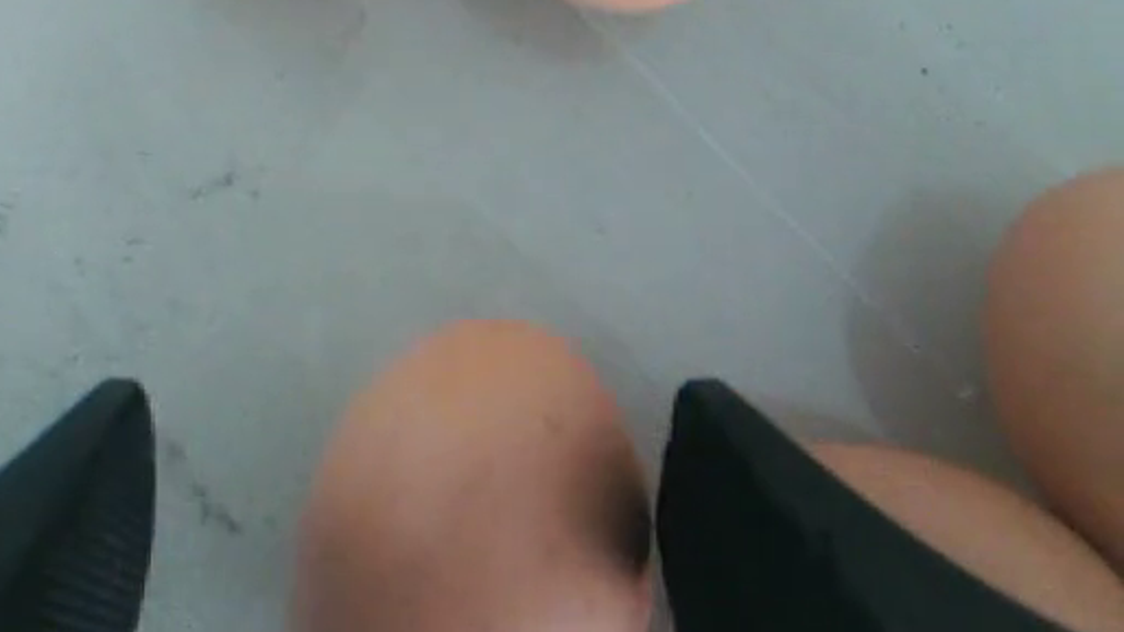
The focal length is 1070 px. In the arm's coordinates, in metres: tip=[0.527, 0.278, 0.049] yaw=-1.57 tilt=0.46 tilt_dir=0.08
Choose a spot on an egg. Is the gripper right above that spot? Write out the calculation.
Egg: at (479, 523)
Going straight down, the gripper lands at: (415, 453)
Gap right in the image: about 0.007 m
Gap up in the image: about -0.004 m
Image right, in the arm's axes = (cos(yaw), sin(yaw)) = (cos(-1.57), sin(-1.57)) = (0.001, -1.000)
Image up, in the arm's axes = (-sin(yaw), cos(yaw)) = (1.000, 0.001)
Move = gap right * image right + gap up * image up = 0.007 * (0.001, -1.000) + (-0.004) * (1.000, 0.001) = (-0.004, -0.007) m
New position = tip + move = (0.527, 0.278) + (-0.004, -0.007) = (0.523, 0.271) m
Length of the move = sqrt((-0.004)^2 + (-0.007)^2) = 0.008 m
Lined up (within 0.02 m)? 0.008 < 0.02, so yes
